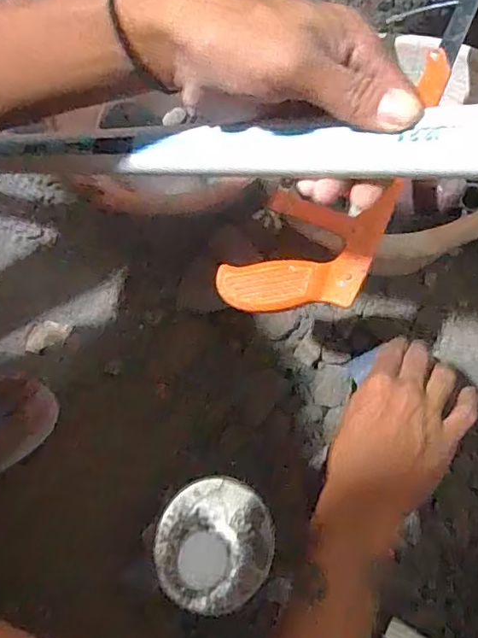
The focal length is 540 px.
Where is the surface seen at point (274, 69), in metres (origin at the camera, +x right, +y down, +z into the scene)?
(0.015, -0.108, 0.219)

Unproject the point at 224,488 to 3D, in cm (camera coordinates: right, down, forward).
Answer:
(-1.0, 14.5, 49.7)

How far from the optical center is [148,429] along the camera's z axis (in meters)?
0.618

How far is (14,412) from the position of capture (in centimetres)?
59.6

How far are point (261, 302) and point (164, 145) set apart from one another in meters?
0.156

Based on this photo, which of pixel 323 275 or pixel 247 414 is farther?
pixel 247 414

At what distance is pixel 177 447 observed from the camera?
0.604m

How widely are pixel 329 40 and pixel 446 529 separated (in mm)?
465

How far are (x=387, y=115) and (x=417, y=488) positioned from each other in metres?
0.253

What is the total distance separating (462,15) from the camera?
441mm

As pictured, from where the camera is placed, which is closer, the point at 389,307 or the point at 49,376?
the point at 389,307

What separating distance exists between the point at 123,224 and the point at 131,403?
0.769ft

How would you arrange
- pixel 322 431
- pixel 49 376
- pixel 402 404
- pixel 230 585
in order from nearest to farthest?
pixel 402 404
pixel 230 585
pixel 322 431
pixel 49 376

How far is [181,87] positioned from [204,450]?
425 millimetres

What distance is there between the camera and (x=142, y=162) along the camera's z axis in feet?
1.112

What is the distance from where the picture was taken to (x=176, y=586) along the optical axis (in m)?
0.467

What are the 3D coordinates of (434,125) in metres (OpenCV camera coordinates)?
(0.085, -0.084, 0.218)

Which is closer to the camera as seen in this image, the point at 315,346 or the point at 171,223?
the point at 315,346

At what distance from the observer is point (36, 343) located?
2.206 ft

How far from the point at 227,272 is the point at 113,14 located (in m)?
0.228

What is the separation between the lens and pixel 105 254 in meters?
0.709

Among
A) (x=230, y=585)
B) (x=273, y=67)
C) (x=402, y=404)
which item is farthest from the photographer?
(x=230, y=585)

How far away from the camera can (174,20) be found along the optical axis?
23.1 cm
